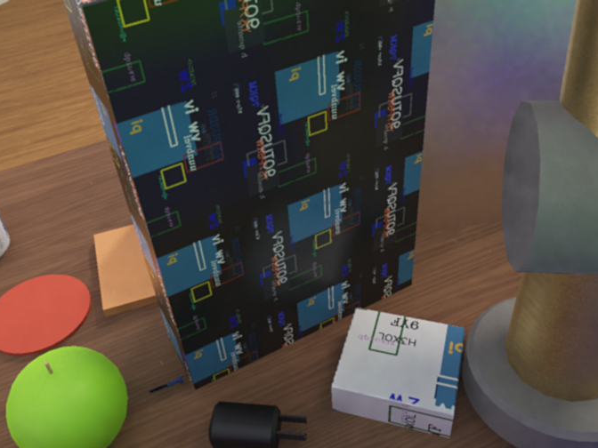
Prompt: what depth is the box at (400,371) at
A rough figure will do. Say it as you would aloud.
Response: Forty-two centimetres

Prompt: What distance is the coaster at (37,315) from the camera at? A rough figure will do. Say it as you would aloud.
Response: Fifty-two centimetres

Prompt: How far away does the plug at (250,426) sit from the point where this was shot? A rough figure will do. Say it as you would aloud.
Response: Forty centimetres

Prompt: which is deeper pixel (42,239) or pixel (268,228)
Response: Pixel (42,239)

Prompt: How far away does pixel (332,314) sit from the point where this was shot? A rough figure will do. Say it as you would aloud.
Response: Forty-nine centimetres

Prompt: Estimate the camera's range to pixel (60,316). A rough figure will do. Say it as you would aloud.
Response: Fifty-one centimetres

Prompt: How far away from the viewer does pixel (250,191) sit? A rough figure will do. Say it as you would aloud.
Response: Thirty-seven centimetres

